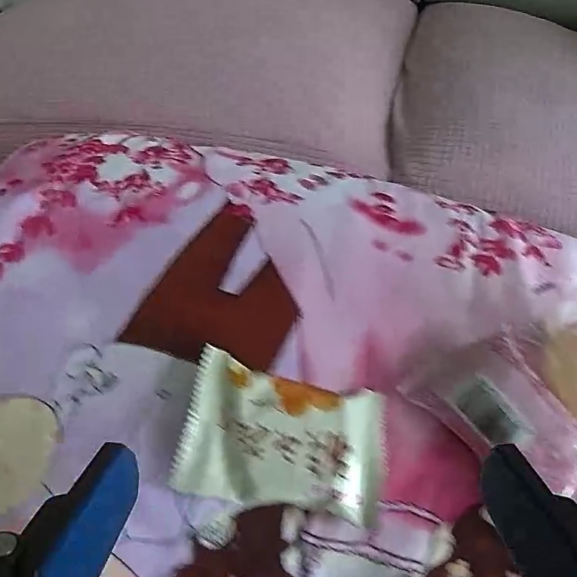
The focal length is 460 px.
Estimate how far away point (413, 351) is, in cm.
23.8
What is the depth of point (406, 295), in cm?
25.7
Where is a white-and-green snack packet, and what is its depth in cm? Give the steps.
Position in the image: (283, 446)
Edges: (185, 417), (383, 468)
Apparent size = sqrt((383 - 185)^2 + (468 - 417)^2) = 204 px
Actual size ≈ 8.9 cm
Distance from the camera = focal length * actual size / apparent size = 460 * 8.9 / 204 = 20.1 cm
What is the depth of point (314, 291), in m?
0.250
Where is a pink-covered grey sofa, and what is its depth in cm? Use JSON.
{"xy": [234, 53], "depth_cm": 42.6}
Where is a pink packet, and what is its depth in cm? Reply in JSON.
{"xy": [490, 414], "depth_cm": 19.3}
